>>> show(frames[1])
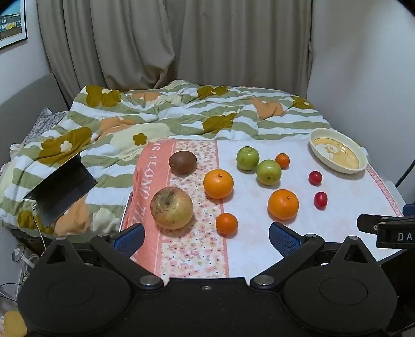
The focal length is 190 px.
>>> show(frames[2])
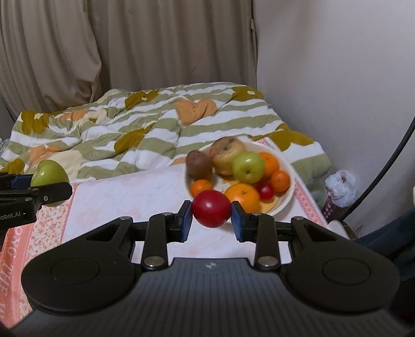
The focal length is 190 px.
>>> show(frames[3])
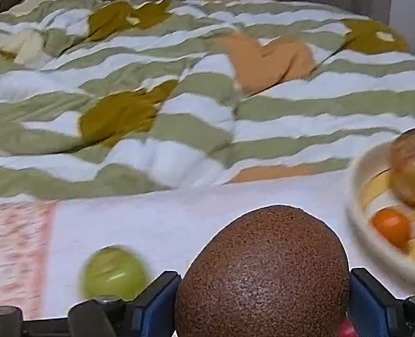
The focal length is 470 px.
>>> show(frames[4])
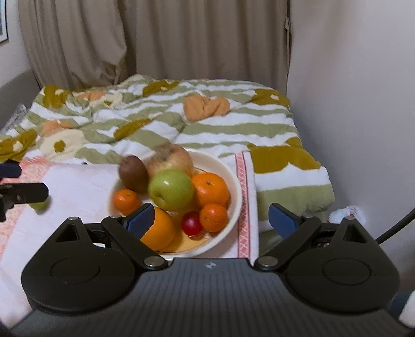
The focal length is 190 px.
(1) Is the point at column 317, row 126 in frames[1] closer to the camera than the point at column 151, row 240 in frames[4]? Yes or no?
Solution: no
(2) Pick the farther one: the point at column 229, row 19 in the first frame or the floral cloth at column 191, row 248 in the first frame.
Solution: the point at column 229, row 19 in the first frame
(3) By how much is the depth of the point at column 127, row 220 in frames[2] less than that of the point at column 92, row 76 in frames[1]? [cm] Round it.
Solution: 109 cm
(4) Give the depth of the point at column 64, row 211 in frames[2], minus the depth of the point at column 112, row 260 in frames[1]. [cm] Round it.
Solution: 24 cm
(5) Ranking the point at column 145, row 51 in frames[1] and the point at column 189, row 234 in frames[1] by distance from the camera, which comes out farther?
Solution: the point at column 145, row 51 in frames[1]
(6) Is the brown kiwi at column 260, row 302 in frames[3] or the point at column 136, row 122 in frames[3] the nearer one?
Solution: the brown kiwi at column 260, row 302 in frames[3]
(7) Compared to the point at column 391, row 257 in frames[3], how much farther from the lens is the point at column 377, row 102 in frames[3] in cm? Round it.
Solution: 56 cm
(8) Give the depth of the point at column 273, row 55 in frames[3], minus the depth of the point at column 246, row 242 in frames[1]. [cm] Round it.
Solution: 68 cm
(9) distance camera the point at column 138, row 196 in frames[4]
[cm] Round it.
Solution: 28 cm
